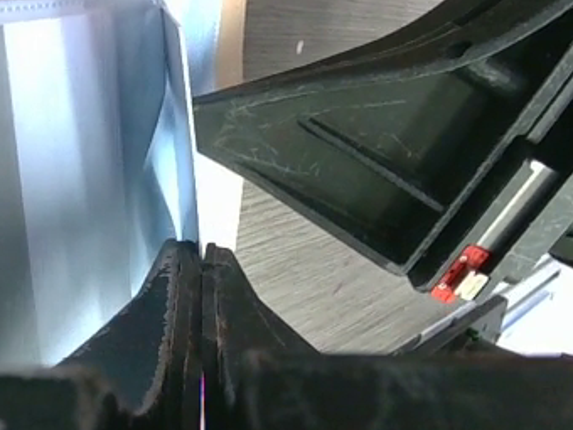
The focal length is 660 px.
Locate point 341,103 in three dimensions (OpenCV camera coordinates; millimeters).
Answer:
(15, -31, 184)

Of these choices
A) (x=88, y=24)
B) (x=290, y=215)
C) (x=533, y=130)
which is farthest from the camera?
(x=290, y=215)

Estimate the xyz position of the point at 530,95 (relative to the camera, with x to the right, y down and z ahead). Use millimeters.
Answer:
(63, -31, 177)

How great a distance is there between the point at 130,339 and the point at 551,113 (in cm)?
13.6

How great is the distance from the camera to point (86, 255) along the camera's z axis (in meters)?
0.18

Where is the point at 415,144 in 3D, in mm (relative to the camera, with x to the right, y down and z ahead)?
(36, -20, 192)

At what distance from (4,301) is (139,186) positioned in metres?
0.05

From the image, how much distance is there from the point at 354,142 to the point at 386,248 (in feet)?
0.11

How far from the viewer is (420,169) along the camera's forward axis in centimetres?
19.5

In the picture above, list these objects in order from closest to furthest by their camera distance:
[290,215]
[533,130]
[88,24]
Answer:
[88,24] < [533,130] < [290,215]

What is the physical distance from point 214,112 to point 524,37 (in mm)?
85

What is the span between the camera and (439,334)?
50.2cm

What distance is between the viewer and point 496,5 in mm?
183

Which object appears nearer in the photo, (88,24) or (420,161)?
(88,24)

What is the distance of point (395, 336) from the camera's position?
1.423ft

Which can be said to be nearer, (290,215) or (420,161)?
(420,161)

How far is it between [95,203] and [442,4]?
0.12 metres

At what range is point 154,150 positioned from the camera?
7.12 inches

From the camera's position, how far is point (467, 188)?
0.19m

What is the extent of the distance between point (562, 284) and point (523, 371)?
0.79 metres

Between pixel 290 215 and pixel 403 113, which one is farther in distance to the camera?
pixel 290 215

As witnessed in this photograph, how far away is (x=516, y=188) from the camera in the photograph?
0.593 ft

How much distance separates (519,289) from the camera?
653 mm
